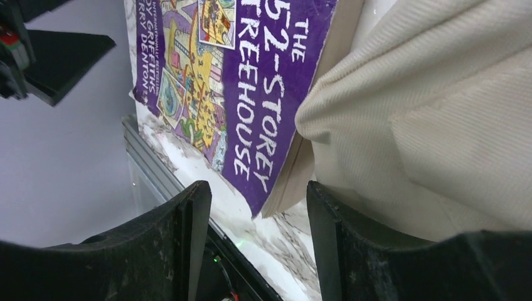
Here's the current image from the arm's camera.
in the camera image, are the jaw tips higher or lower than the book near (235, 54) lower
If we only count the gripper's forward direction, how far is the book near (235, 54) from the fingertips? 6.6 centimetres
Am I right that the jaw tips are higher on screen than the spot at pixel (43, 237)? yes
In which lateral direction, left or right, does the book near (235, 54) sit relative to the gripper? left
